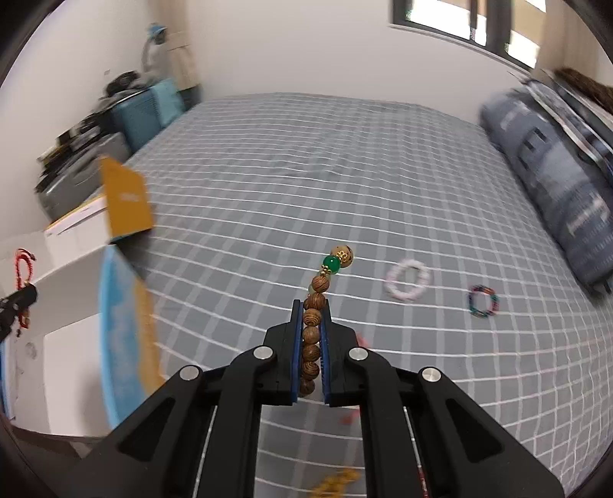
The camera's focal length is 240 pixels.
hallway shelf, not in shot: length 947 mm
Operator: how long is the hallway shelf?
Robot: 947 mm
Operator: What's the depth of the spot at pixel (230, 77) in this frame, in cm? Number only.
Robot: 89.6
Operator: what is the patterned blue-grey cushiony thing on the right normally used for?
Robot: resting your head on
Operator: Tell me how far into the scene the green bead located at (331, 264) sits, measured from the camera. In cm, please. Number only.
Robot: 12.6
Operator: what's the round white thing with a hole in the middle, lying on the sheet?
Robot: a white bracelet
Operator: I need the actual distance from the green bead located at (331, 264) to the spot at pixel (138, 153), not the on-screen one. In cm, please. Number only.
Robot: 100.8
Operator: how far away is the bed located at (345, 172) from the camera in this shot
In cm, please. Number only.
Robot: 55.2
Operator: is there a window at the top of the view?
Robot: Yes, there's a dark-framed window up there.
